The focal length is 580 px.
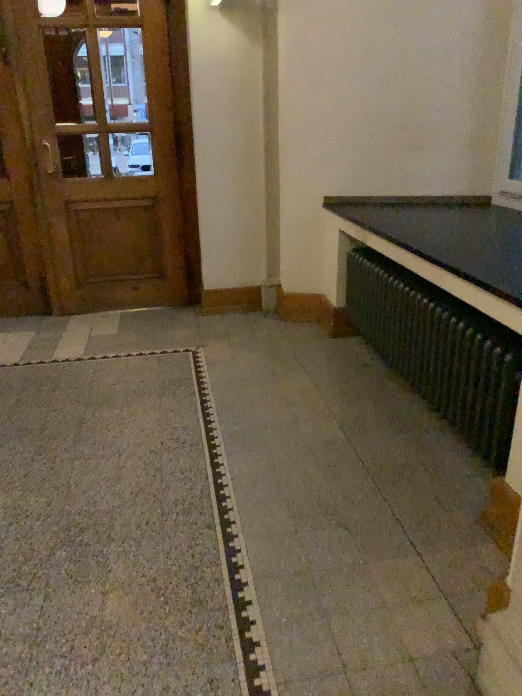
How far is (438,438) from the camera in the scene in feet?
9.14

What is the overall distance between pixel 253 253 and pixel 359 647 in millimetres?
3276

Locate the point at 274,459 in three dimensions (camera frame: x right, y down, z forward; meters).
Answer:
(0.07, 0.55, 2.65)

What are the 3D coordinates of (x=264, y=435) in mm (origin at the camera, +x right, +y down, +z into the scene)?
(19, 469, 2855)

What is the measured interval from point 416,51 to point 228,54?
50.9 inches

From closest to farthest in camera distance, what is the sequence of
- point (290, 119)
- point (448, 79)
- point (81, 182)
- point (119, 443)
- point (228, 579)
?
point (228, 579) → point (119, 443) → point (448, 79) → point (290, 119) → point (81, 182)

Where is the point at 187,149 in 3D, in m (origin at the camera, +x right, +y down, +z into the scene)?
(-0.57, -1.50, 4.53)

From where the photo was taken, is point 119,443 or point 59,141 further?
point 59,141

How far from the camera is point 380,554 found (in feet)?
6.76

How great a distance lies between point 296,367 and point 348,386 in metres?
0.40

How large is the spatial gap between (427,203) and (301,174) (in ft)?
2.96

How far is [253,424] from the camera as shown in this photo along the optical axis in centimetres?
296

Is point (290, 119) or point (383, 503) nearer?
point (383, 503)

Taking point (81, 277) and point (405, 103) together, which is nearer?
point (405, 103)

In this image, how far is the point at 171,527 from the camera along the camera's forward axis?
2.23 m

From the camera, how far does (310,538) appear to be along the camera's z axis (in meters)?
2.15

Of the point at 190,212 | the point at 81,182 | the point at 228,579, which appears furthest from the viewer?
the point at 190,212

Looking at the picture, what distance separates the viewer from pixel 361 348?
12.7 ft

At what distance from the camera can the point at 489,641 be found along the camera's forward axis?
1.47 m

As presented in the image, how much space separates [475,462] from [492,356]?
0.60 m

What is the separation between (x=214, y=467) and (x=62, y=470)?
27.2 inches

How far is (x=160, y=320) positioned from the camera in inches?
179

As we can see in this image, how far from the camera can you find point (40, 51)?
13.3ft
